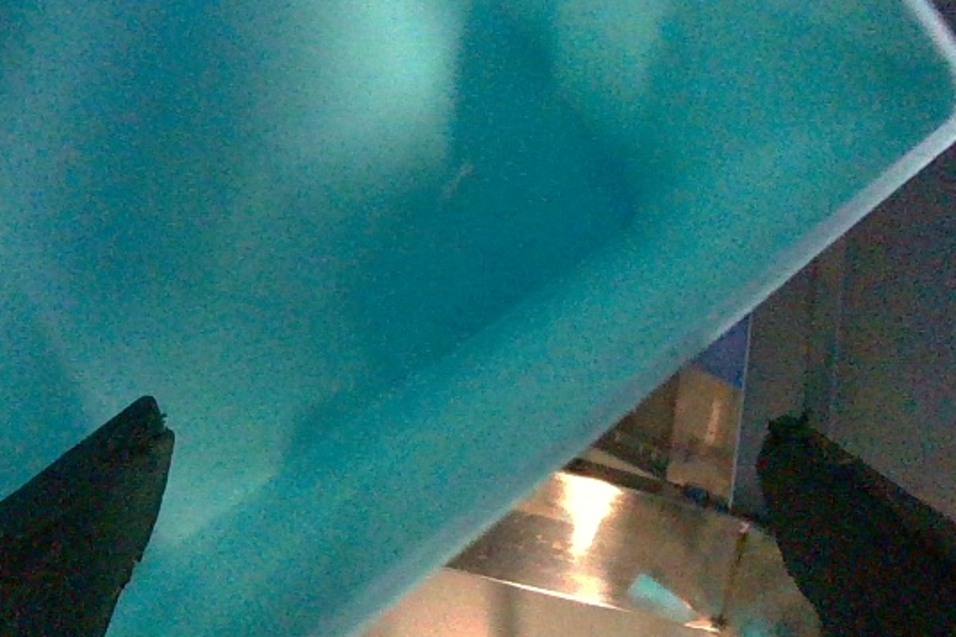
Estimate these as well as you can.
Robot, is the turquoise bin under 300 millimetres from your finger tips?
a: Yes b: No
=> a: Yes
